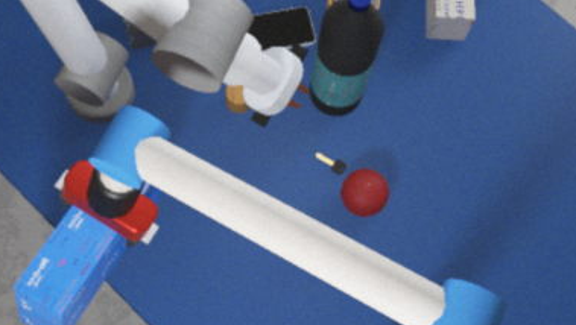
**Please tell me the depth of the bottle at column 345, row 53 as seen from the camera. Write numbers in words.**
Four feet.

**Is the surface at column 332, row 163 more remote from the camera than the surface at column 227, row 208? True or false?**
True.

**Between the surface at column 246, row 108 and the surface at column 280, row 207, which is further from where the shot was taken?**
The surface at column 246, row 108.

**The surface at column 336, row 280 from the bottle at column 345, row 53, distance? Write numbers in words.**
Two feet.

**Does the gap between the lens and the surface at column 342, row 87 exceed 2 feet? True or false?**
True.

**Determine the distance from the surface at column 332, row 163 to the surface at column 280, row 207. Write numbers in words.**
Two feet.

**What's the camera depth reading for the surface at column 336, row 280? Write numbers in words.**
Two feet.

